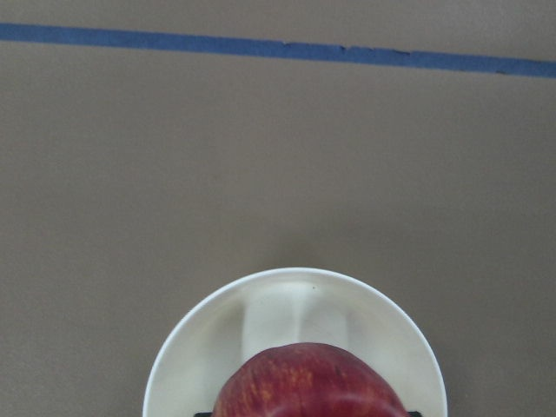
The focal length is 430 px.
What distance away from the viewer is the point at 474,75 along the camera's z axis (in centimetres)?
23.4

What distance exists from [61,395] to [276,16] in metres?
0.24

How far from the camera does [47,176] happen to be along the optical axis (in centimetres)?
23.2

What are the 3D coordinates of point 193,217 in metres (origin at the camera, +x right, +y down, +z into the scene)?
(-0.066, 0.005, 0.231)

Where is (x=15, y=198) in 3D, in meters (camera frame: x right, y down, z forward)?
(-0.164, -0.006, 0.231)

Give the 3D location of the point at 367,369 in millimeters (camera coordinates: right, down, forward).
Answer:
(21, 65, 170)

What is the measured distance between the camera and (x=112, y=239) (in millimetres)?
231

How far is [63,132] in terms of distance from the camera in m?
0.23

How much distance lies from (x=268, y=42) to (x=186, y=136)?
6.9 cm

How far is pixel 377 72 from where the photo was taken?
9.18 inches

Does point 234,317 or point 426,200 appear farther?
point 426,200

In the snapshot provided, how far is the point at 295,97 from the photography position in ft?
0.76

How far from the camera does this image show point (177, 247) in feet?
0.76

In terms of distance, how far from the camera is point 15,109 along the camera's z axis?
23.4cm

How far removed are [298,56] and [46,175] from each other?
0.15 m

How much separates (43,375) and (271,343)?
0.414 ft

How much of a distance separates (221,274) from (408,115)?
0.438 ft

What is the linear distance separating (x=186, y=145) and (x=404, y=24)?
137 mm

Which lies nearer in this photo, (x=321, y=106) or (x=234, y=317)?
(x=234, y=317)

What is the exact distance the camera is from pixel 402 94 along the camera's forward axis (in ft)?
0.76
